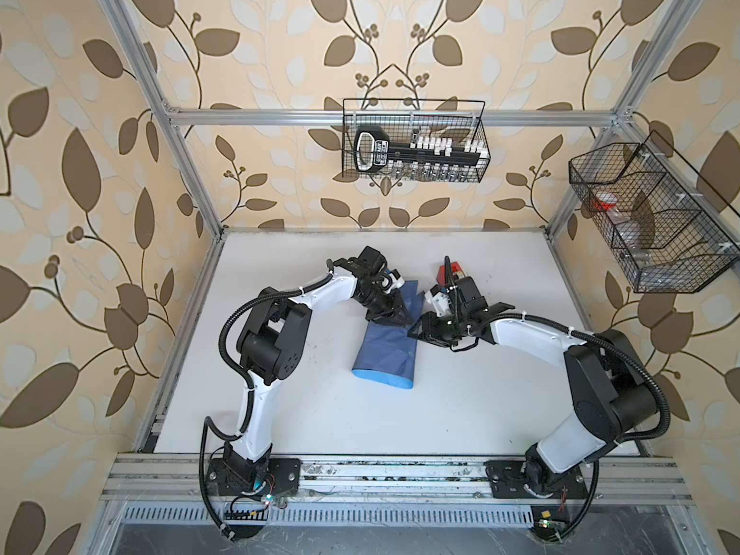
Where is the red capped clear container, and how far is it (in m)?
(605, 200), 0.821 m
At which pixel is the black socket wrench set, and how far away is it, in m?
(425, 158), 0.847 m
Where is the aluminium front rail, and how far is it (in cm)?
(133, 478), 76.4 cm
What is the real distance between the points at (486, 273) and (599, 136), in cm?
48.6
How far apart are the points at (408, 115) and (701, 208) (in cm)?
65.1
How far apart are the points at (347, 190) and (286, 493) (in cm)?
82.9
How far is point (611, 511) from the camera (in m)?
0.711
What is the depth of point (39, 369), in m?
0.594
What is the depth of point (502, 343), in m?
0.645
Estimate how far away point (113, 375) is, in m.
0.771
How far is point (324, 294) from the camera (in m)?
0.627
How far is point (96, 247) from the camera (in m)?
0.717
